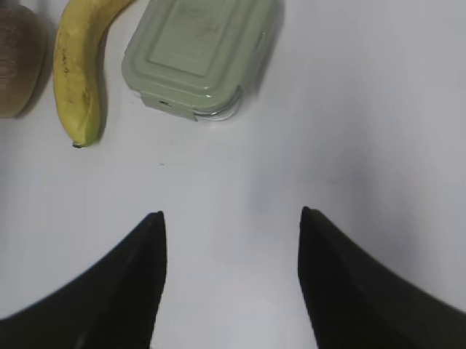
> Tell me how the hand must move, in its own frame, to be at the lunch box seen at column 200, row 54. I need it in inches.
Left by 0.8 inches, then up by 1.3 inches, then forward by 7.5 inches.
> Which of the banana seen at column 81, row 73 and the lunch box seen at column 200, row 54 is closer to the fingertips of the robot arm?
The lunch box.
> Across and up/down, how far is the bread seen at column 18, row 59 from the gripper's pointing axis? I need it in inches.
Left by 7.4 inches, then up by 0.9 inches.
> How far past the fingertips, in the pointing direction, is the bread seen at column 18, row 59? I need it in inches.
9.4 inches.
